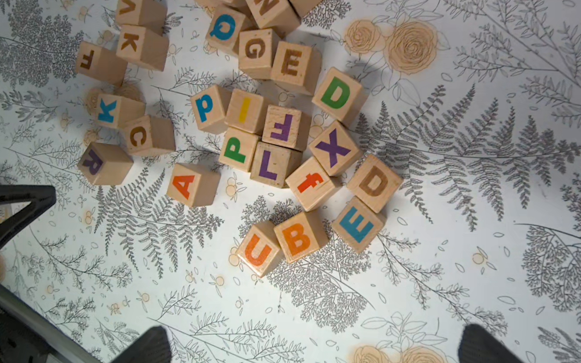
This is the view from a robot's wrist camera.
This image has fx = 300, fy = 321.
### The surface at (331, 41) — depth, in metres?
The depth is 0.251m.

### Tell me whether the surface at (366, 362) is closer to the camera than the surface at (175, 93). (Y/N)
Y.

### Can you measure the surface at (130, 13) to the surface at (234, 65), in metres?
Straight line: 0.109m.

